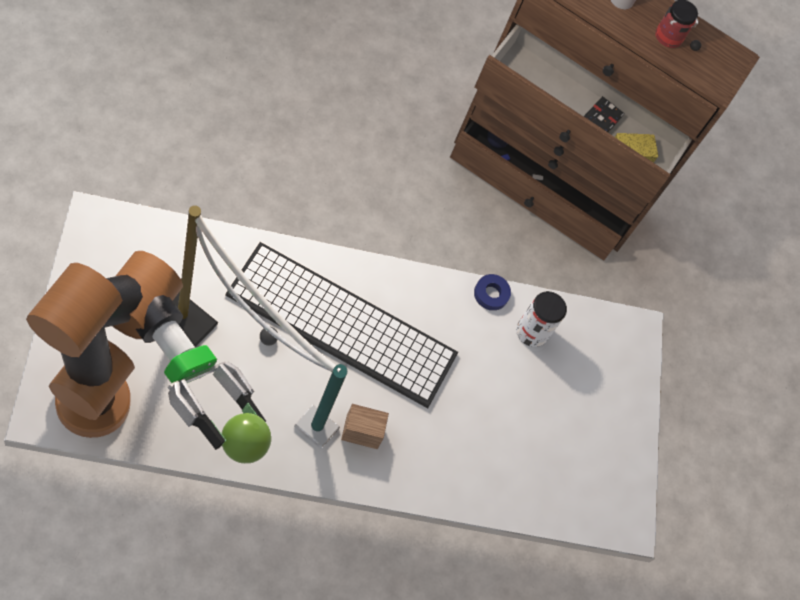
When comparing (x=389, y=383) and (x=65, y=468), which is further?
(x=65, y=468)

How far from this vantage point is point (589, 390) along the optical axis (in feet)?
8.19

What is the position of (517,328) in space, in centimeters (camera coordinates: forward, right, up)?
(250.9, 22.7, -5.5)

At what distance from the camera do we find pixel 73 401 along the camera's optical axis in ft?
7.06

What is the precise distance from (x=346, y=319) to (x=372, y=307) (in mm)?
59

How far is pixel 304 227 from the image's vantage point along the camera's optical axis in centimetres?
351.1

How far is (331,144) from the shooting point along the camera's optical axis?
3.64 meters

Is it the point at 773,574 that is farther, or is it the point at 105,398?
the point at 773,574

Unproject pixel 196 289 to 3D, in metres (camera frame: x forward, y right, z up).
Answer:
(2.424, -0.380, 0.020)

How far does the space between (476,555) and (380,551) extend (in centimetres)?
24.2

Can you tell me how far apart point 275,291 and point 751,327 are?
1734mm

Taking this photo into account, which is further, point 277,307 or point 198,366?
point 277,307

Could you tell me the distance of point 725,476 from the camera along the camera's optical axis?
135.62 inches

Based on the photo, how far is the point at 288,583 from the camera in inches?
121.82

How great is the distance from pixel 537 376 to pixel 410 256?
1108 millimetres

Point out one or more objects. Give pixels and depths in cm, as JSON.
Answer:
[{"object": "keyboard", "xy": [347, 325], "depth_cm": 243.5}, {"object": "block", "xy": [365, 426], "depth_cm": 230.9}]

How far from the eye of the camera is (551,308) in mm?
2417

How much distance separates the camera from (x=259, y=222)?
11.451ft
